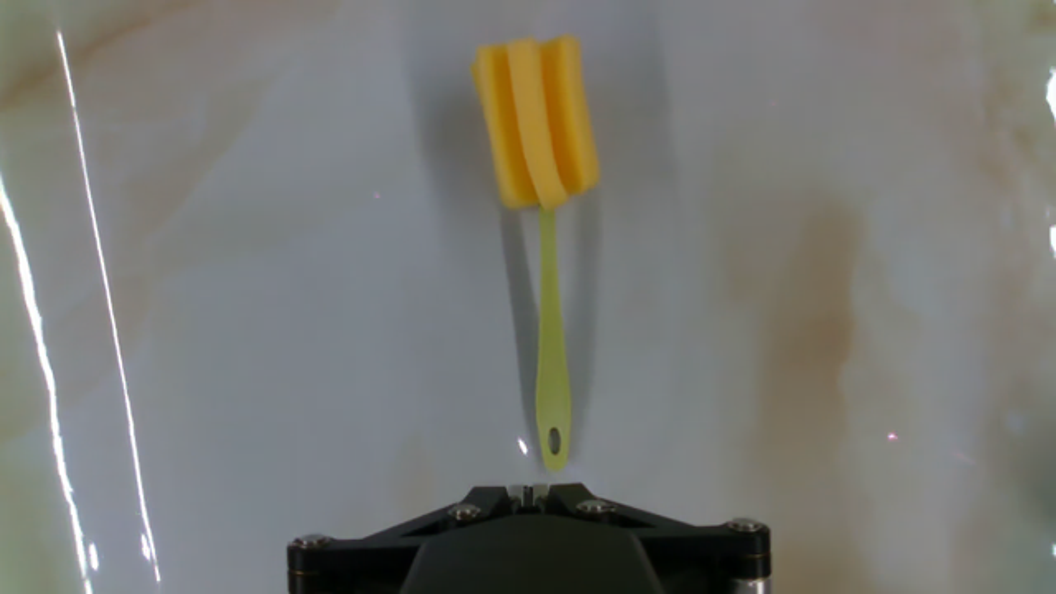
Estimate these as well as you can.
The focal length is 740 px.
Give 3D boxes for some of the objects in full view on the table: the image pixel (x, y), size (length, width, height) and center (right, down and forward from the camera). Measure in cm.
1. yellow sponge brush: [533, 99]; [19.0, 4.6, 4.5]; [1.2, -1.4, 34.0] cm

